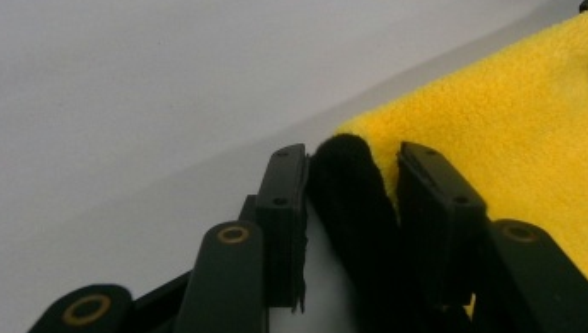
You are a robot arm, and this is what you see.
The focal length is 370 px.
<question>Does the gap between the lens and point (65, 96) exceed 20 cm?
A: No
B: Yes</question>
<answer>A</answer>
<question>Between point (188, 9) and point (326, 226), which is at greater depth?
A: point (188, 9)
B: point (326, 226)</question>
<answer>A</answer>
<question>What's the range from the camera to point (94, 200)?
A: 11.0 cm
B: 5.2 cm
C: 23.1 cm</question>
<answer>A</answer>
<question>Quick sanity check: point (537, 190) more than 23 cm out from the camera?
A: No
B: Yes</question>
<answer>A</answer>
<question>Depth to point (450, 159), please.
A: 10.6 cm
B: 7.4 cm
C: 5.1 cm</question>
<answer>A</answer>
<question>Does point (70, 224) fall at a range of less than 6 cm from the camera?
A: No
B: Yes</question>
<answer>A</answer>
